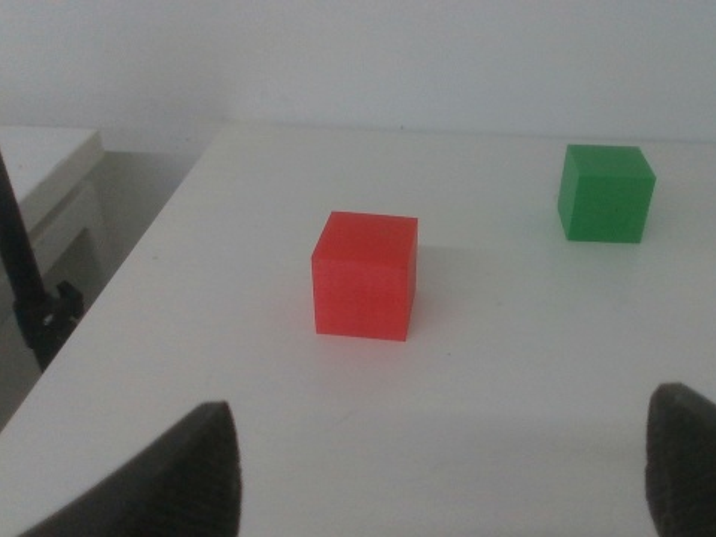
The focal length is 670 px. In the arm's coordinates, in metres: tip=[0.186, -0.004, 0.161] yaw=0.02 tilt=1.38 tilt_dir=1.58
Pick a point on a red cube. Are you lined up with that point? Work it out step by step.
Red cube: at (364, 275)
Going straight down, the gripper lands: below the image
Error right in the image ≈ -0.030 m
Error up in the image ≈ 0.217 m
Image right, in the arm's axes = (cos(yaw), sin(yaw)) = (cos(0.02), sin(0.02)) = (1.000, 0.020)
Image up, in the arm's axes = (-sin(yaw), cos(yaw)) = (-0.020, 1.000)
Move = error right * image right + error up * image up = -0.030 * (1.000, 0.020) + 0.217 * (-0.020, 1.000) = (-0.034, 0.216) m
Goal = tip + move = (0.186, -0.004) + (-0.034, 0.216) = (0.152, 0.212) m
Distance to move = sqrt((-0.034)^2 + 0.216^2) = 0.219 m
Lined up (within 0.02 m)? 0.219 >= 0.02, so no
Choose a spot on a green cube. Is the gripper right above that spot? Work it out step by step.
Green cube: at (604, 190)
Going straight down, the gripper lands: below the image
Error right in the image ≈ 0.124 m
Error up in the image ≈ 0.329 m
Image right, in the arm's axes = (cos(yaw), sin(yaw)) = (cos(0.02), sin(0.02)) = (1.000, 0.020)
Image up, in the arm's axes = (-sin(yaw), cos(yaw)) = (-0.020, 1.000)
Move = error right * image right + error up * image up = 0.124 * (1.000, 0.020) + 0.329 * (-0.020, 1.000) = (0.117, 0.331) m
Goal = tip + move = (0.186, -0.004) + (0.117, 0.331) = (0.303, 0.327) m
Distance to move = sqrt(0.117^2 + 0.331^2) = 0.351 m
Lined up (within 0.02 m)? 0.351 >= 0.02, so no
